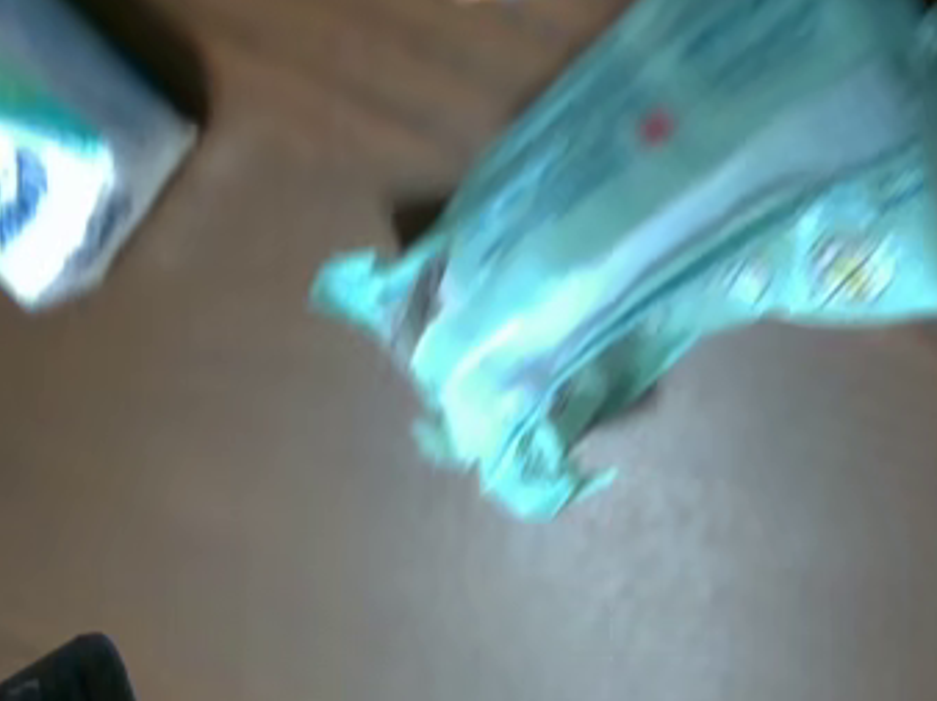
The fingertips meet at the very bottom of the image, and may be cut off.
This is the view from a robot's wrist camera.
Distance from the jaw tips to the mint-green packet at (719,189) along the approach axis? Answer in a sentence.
The mint-green packet at (719,189) lies ahead of the gripper tips, along the gripper axis, by 0.060 m.
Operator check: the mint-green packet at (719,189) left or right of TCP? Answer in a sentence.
With respect to the fingers, the mint-green packet at (719,189) is located on the right.
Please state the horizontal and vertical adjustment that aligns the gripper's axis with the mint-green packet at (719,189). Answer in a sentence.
In the end effector's frame, pointing the fingers straight at the mint-green packet at (719,189) calls for a shift of 0.023 m to the right and 0.038 m up.
